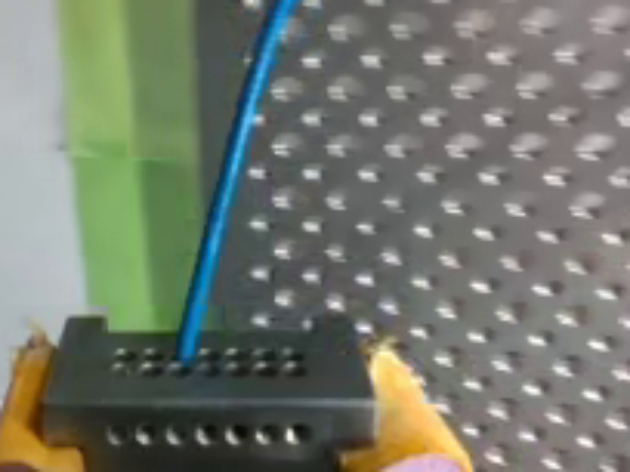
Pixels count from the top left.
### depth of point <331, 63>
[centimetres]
Roughly 31.8 centimetres.

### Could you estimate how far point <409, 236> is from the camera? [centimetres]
The camera is 33.6 centimetres from point <409, 236>.

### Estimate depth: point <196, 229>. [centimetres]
35.0 centimetres or so.

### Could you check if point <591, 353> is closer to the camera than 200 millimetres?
No

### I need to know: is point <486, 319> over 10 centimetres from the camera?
Yes

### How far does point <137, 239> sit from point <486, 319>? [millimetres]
About 133 millimetres.

